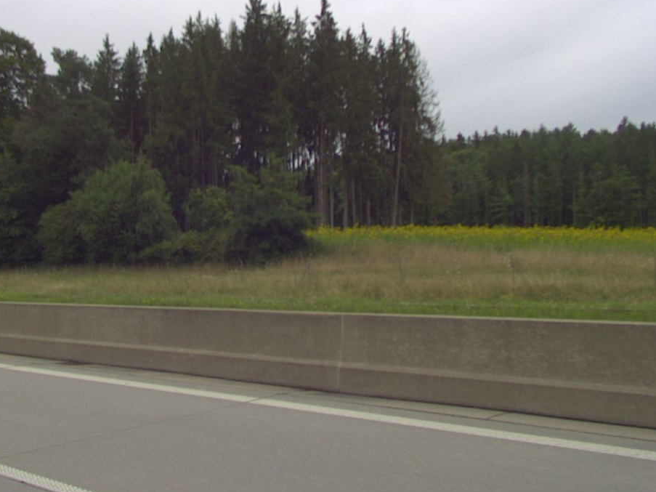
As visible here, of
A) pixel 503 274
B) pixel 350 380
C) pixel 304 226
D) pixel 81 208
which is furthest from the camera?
pixel 81 208

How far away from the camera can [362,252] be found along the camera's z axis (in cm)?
5084

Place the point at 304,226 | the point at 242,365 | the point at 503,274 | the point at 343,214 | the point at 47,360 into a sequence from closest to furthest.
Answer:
the point at 242,365
the point at 47,360
the point at 503,274
the point at 304,226
the point at 343,214

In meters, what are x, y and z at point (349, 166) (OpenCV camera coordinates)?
(1.84, -7.48, 72.39)

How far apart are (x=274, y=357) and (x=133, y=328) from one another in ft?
9.31

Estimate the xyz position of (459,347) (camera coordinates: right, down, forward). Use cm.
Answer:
(144, 112, 861)

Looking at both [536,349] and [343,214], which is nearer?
[536,349]

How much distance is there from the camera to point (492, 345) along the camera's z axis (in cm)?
840

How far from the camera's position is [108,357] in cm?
1162

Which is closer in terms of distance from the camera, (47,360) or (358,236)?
(47,360)

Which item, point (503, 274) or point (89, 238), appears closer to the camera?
point (503, 274)

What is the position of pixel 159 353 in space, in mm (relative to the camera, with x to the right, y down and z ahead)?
(-2608, 1627, 10982)

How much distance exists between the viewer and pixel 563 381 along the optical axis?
8.00 m

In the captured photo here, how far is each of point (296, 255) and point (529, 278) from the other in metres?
20.0

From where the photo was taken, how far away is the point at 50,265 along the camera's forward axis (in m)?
63.7

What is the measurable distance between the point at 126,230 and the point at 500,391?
2181 inches

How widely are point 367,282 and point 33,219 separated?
143ft

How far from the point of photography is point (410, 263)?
153ft

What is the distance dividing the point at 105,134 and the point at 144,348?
56.9 meters

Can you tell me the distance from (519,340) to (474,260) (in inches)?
1346

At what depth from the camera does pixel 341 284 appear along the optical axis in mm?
35954

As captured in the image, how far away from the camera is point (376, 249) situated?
167 feet

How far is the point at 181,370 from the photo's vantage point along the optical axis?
421 inches
